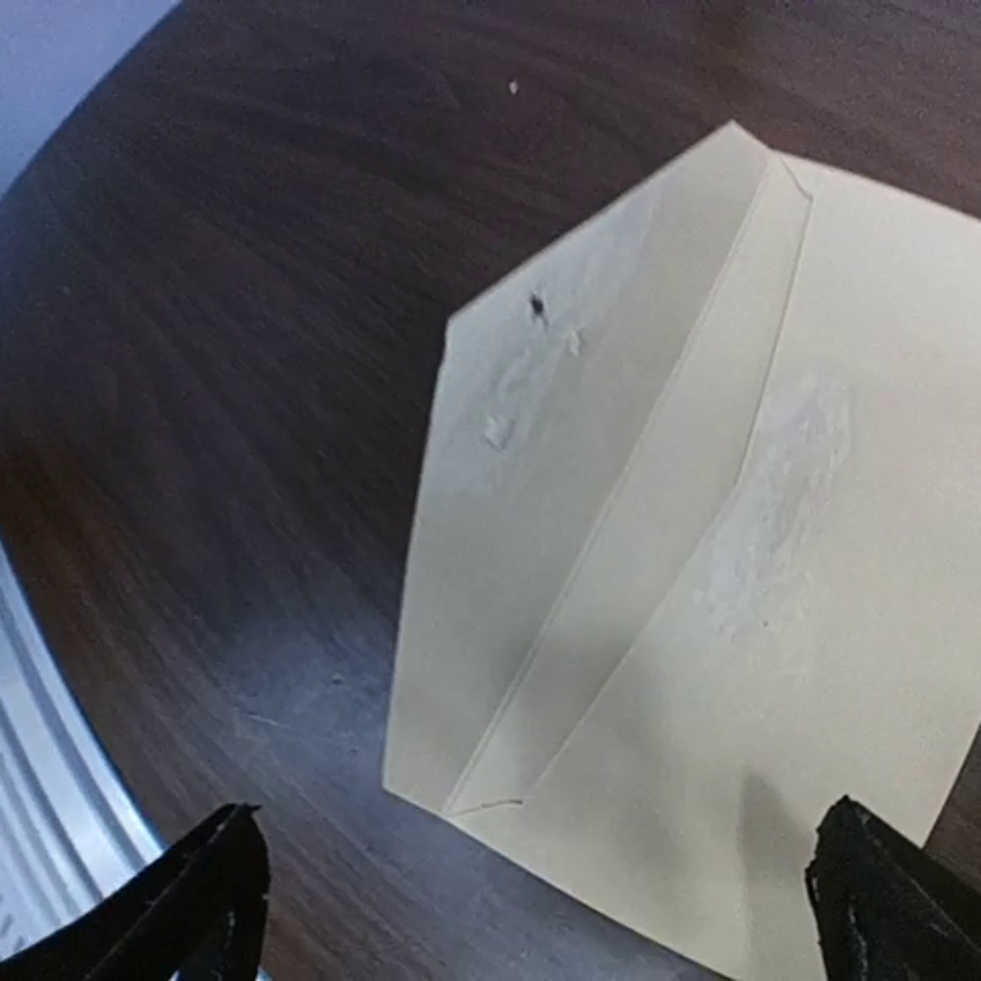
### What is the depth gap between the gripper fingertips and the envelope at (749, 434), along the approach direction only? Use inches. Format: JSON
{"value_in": 4.0}

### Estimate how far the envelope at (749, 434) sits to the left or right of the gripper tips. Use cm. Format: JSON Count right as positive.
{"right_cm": 5.5}

